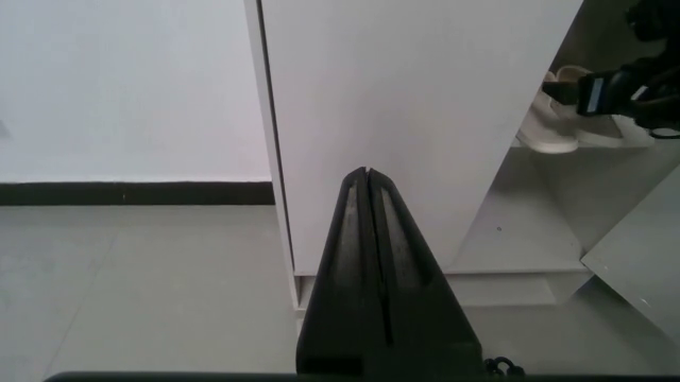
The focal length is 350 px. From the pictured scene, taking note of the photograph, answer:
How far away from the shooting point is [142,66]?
41.8 centimetres

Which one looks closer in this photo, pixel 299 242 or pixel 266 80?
pixel 266 80

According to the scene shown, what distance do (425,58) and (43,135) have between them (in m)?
0.54

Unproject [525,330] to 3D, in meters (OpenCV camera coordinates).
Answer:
(0.261, 0.189, 0.472)

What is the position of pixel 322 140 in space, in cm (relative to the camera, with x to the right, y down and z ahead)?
(-1.1, -4.0, 25.4)

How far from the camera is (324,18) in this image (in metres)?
0.19

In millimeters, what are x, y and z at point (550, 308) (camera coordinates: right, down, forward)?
(311, 166, 495)

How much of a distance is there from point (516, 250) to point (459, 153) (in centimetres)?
22.3

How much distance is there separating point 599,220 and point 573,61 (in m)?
0.20

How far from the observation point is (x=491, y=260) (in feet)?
1.36

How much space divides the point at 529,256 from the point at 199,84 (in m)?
0.46

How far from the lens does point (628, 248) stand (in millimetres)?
366

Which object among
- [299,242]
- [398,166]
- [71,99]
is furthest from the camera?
[71,99]

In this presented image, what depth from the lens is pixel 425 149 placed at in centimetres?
26.5

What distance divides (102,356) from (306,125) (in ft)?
1.39

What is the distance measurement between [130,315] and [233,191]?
0.732ft

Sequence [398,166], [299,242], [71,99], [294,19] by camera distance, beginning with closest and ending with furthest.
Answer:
[294,19] < [398,166] < [299,242] < [71,99]

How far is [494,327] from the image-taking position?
475mm

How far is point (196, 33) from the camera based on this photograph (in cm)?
39.2

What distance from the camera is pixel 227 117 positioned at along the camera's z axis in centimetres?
46.7

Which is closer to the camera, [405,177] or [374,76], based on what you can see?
[374,76]

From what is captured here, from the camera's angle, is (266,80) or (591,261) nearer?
(266,80)

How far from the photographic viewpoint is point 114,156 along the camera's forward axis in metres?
0.51
